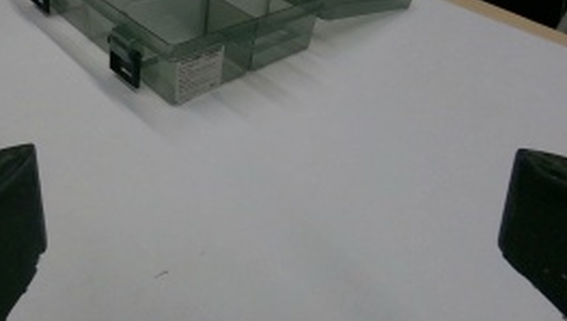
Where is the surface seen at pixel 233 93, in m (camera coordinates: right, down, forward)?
(-0.031, -0.042, 0.290)

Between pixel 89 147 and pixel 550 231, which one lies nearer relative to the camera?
pixel 550 231

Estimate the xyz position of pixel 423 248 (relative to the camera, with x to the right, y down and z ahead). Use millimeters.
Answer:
(63, 40, 226)

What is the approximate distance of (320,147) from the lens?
26.5cm

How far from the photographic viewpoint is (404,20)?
0.41m

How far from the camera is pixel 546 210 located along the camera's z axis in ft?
0.27

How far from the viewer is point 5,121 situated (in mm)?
238

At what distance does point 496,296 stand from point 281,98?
0.513ft

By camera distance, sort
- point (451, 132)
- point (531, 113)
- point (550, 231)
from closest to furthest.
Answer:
point (550, 231) < point (451, 132) < point (531, 113)

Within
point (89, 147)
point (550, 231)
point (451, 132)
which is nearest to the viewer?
point (550, 231)

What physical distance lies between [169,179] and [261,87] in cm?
10.0

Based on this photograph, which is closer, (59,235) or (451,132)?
(59,235)

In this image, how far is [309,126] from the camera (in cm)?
27.9

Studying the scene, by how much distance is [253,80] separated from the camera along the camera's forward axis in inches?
11.96

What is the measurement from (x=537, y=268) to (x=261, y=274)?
0.13 meters

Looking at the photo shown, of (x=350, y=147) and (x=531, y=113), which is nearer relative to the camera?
(x=350, y=147)

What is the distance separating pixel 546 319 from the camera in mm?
210

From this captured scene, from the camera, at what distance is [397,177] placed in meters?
0.26

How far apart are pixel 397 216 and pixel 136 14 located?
0.18 meters

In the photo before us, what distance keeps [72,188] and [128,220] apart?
0.03 m

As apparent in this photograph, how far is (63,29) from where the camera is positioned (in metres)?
0.32

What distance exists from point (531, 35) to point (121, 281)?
39.7 centimetres

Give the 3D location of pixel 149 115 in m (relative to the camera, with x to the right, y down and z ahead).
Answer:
(-0.077, -0.026, 0.262)
